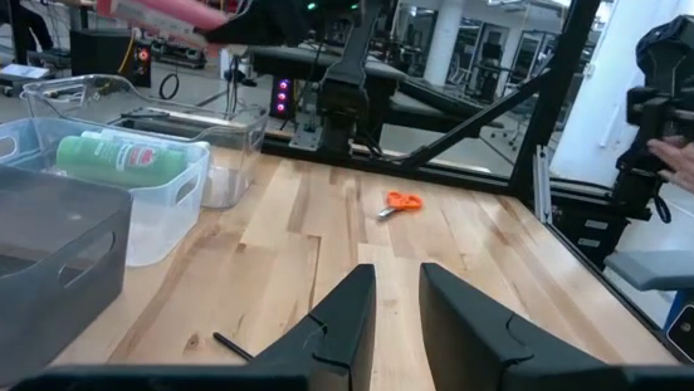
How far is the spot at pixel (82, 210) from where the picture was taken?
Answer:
0.33 metres.
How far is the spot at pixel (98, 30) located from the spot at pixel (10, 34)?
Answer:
0.68 metres.
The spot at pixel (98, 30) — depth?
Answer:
3.70 metres.
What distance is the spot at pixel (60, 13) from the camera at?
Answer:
3.73 metres.
